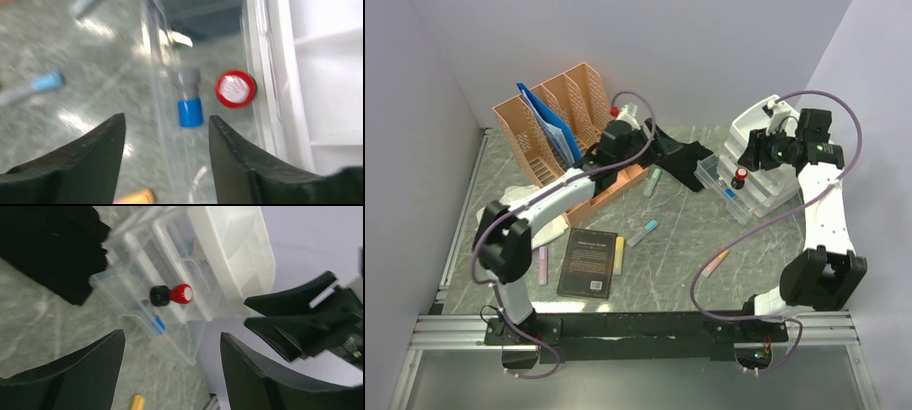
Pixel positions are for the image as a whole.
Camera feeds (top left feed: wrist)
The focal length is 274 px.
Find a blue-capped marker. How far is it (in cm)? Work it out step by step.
Pixel: (189, 103)
Opposite edges: (185, 69), (189, 127)
Size in the image = √((189 - 185)² + (127 - 69)²) = 58 px
Actual size ≈ 6.4 cm
Depth = focal length × actual size / size in the image = 274 × 6.4 / 58 = 30.2 cm
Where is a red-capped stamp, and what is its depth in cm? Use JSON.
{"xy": [235, 89], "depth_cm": 24.3}
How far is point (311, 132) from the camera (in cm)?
16.5
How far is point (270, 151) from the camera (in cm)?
30.3
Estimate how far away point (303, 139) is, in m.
0.160
